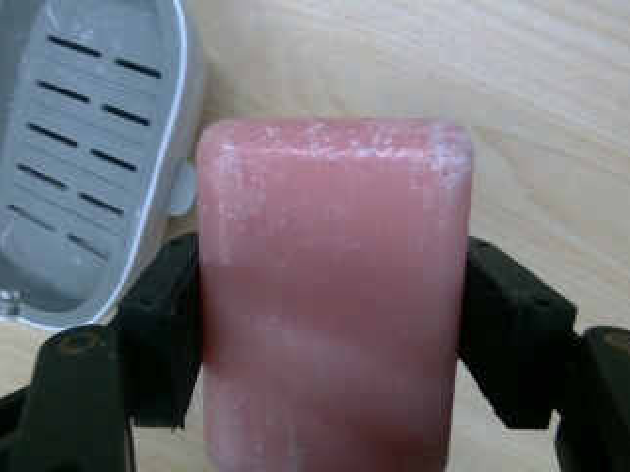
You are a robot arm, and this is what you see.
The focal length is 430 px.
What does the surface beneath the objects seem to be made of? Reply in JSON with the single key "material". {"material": "wood"}
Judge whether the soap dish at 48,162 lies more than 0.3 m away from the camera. Nope
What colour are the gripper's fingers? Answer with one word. Black
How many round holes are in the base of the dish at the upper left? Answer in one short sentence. The openings in the dish's base are long narrow slots, not round holes.
